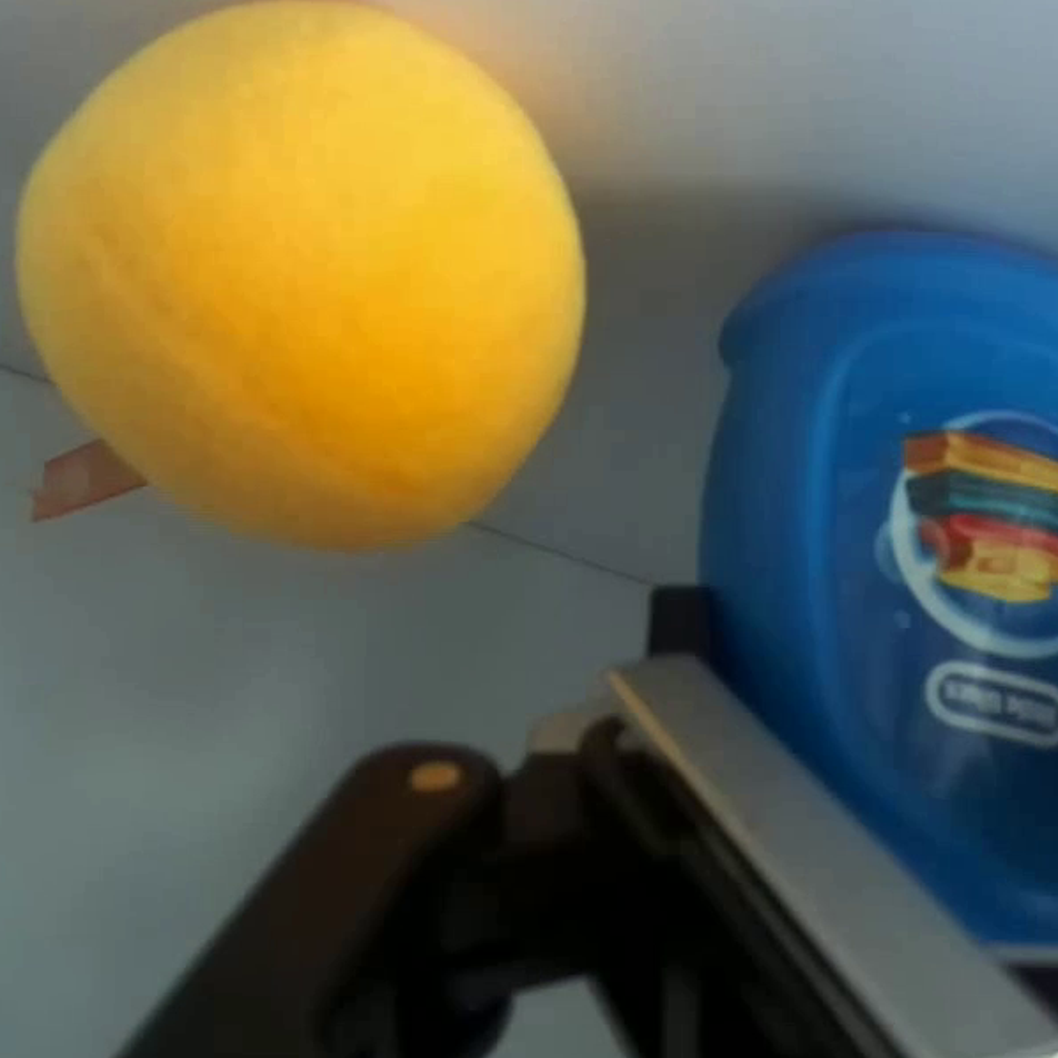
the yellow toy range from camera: 5.3 inches.
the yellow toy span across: 2.5 inches.
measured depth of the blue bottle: 6.0 inches.
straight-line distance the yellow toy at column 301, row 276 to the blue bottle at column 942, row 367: 2.9 inches.
